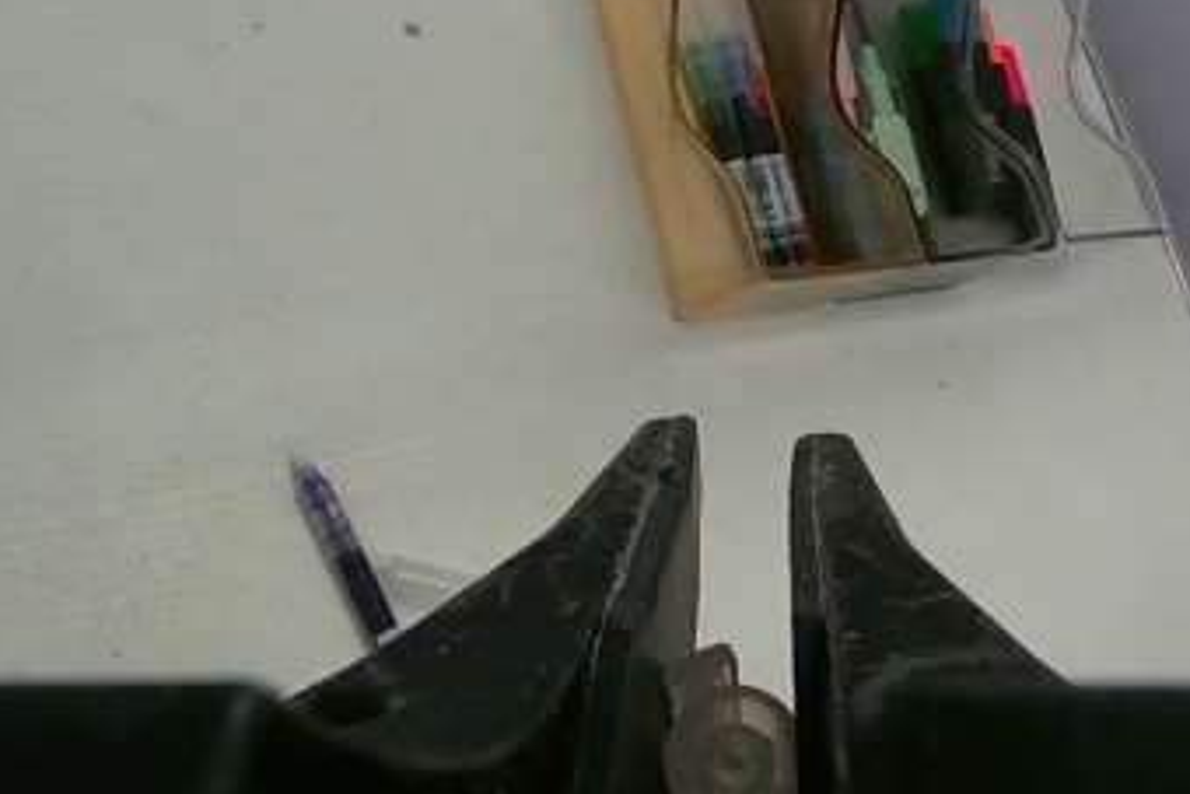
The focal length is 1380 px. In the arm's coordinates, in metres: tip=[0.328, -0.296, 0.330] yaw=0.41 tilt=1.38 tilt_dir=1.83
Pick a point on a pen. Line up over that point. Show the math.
Pen: at (316, 501)
Spot straight below the gripper: (88, 754)
Offset right in the picture ≈ 0.048 m
Offset up in the picture ≈ 0.081 m
Picture right, in the arm's axes = (cos(yaw), sin(yaw)) = (cos(0.41), sin(0.41)) = (0.917, 0.399)
Picture up, in the arm's axes = (-sin(yaw), cos(yaw)) = (-0.399, 0.917)
Move = offset right · picture right + offset up · picture up = 0.048 · (0.917, 0.399) + 0.081 · (-0.399, 0.917) = (0.012, 0.093) m
Goal = tip + move = (0.328, -0.296) + (0.012, 0.093) = (0.340, -0.203) m
Length of the move = √(0.012² + 0.093²) = 0.094 m
Lined up before moving (within 0.02 m)? 0.094 ≥ 0.02, so no
